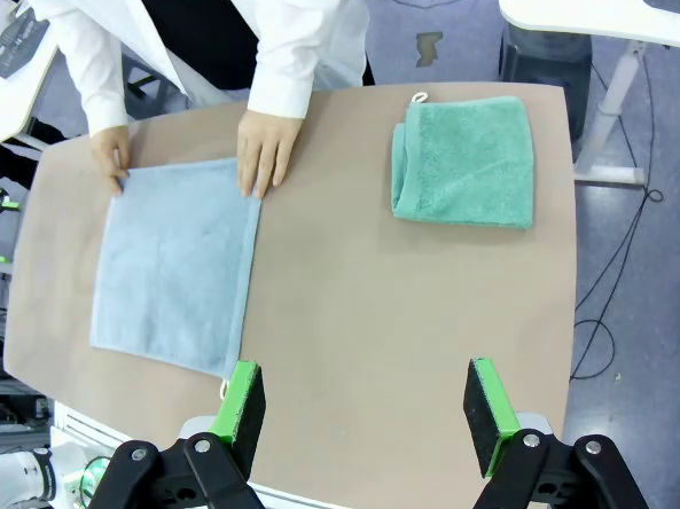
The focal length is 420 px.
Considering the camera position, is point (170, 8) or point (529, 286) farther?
point (170, 8)

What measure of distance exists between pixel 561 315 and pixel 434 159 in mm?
251

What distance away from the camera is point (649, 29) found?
0.478m

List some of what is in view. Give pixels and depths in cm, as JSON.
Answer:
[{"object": "mint green towel", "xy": [463, 158], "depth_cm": 50.7}, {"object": "pale blue-grey towel", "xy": [178, 261], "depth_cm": 64.5}]

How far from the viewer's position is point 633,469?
1.017 meters

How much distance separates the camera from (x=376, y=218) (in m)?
0.552

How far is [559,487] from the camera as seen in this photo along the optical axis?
0.084m

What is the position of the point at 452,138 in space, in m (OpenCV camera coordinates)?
(0.146, -0.154, 0.519)

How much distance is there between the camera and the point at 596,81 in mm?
1314

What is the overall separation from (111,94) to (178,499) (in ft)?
2.602

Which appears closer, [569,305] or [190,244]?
[569,305]

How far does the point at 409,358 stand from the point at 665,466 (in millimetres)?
1284

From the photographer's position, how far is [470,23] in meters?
1.566

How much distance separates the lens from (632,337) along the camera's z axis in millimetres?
1127

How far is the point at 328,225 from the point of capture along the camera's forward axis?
1.876ft

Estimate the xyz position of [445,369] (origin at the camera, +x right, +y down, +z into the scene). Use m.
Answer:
(0.127, 0.139, 0.478)

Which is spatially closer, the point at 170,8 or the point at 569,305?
the point at 569,305

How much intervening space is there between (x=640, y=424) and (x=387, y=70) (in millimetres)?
1678
